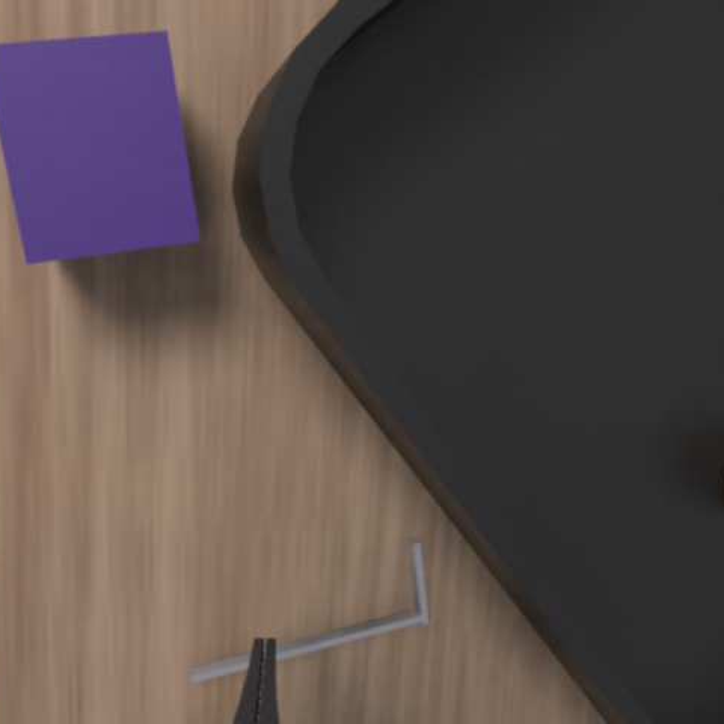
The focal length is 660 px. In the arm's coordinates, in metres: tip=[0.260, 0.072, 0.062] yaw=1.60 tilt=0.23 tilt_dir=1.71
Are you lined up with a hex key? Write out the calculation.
Hex key: at (343, 632)
Going straight down, the gripper lands at: (242, 561)
Offset right in the picture ≈ 0.028 m
Offset up in the picture ≈ -0.025 m
Picture right, in the arm's axes = (cos(yaw), sin(yaw)) = (cos(1.60), sin(1.60)) = (-0.029, 1.000)
Picture up, in the arm's axes = (-sin(yaw), cos(yaw)) = (-1.000, -0.029)
Move = offset right × picture right + offset up × picture up = 0.028 × (-0.029, 1.000) + (-0.025) × (-1.000, -0.029) = (0.024, 0.029) m
Goal = tip + move = (0.260, 0.072) + (0.024, 0.029) = (0.284, 0.101) m
Length of the move = √(0.024² + 0.029²) = 0.038 m
Lined up (within 0.02 m)? 0.038 ≥ 0.02, so no
